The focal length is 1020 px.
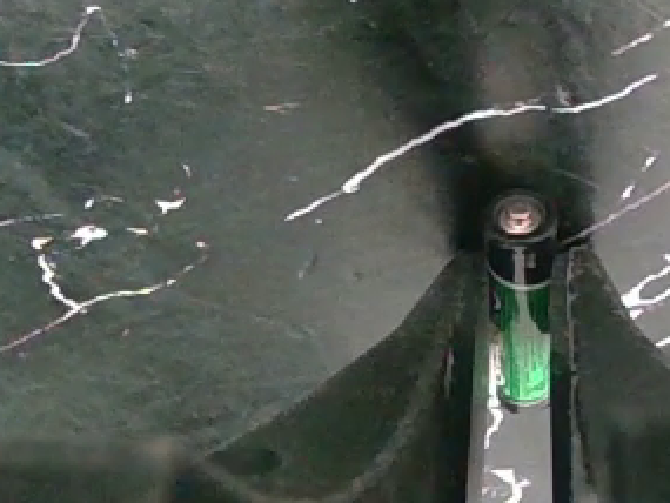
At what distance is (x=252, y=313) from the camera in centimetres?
16.3

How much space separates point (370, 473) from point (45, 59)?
0.079 metres

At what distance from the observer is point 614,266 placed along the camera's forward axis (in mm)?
148

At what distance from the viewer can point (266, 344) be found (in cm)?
16.9

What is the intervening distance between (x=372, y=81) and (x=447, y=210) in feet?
0.082

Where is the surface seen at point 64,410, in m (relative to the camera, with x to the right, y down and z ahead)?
(-0.043, 0.026, 0.188)

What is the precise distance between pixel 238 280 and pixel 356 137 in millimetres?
35

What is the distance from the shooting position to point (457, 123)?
0.129 meters

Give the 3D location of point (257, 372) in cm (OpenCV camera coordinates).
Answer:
(-1.1, 1.9, 17.5)

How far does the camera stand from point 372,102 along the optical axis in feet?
0.420

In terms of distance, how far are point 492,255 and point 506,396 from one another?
3.9 centimetres

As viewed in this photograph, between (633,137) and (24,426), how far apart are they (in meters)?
0.118

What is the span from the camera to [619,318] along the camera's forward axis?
107 mm

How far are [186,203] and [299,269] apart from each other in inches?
0.76

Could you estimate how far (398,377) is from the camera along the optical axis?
0.096 meters

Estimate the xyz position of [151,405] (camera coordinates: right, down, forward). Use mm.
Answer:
(-29, 25, 185)

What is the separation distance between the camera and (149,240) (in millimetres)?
152

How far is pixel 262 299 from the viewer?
0.161 metres
